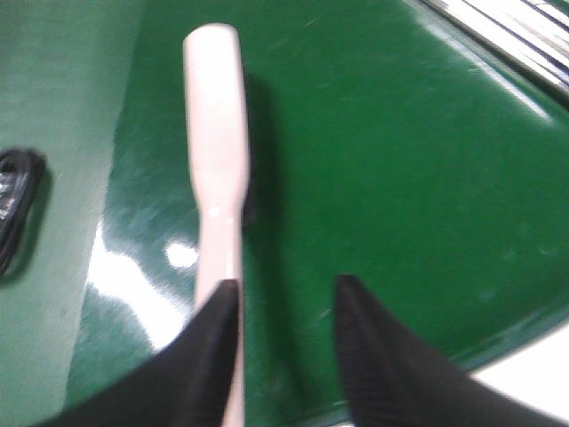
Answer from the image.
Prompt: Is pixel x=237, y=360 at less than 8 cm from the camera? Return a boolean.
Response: false

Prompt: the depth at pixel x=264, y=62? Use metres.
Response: 0.383 m.

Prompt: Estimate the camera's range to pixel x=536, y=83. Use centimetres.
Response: Somewhere near 35.9 cm.

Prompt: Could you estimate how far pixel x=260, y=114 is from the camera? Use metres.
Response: It's 0.360 m away.

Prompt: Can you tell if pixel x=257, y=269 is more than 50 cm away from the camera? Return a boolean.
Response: false

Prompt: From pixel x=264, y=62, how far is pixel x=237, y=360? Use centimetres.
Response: Around 31.6 cm, point to point.

